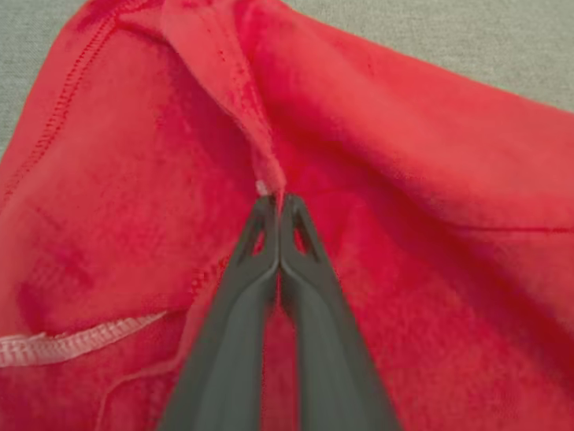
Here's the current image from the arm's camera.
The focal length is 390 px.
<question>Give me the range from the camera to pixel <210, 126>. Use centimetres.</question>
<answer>roughly 13.7 cm</answer>
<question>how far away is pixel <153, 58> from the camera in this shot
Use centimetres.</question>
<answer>roughly 14.9 cm</answer>
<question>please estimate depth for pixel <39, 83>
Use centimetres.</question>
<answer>roughly 14.0 cm</answer>
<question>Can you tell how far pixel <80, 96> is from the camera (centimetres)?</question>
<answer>roughly 14.0 cm</answer>
